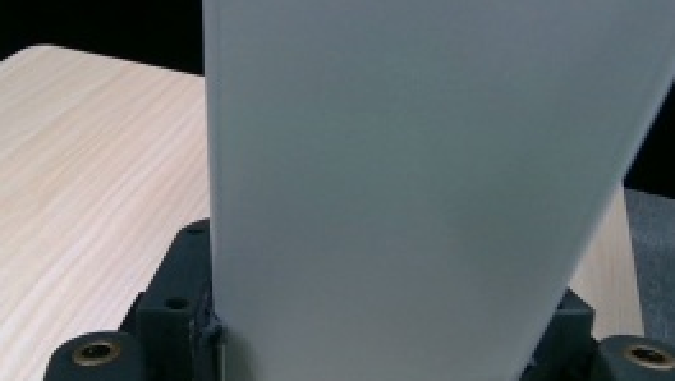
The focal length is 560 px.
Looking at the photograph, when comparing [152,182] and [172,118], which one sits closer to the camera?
[152,182]

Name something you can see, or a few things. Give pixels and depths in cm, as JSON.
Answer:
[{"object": "pale post", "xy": [392, 246], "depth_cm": 6.6}]

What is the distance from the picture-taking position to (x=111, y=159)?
0.442 m

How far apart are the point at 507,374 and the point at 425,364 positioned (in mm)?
11

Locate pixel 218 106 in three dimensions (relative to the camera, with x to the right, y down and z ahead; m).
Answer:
(-0.012, -0.009, 0.058)

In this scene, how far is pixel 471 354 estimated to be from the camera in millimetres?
74

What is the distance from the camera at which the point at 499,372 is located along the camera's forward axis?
7.6 centimetres

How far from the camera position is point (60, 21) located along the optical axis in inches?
55.02

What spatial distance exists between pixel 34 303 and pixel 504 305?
329mm

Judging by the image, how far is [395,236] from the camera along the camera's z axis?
6.5cm

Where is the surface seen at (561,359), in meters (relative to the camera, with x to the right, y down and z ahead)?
(0.033, 0.025, 0.082)

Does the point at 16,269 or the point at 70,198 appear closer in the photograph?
the point at 16,269

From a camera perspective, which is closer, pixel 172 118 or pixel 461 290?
pixel 461 290

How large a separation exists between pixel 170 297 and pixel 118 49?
4.798 ft

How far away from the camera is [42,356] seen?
29.1 cm

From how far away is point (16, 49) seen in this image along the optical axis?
4.863ft

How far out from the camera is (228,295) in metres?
0.073
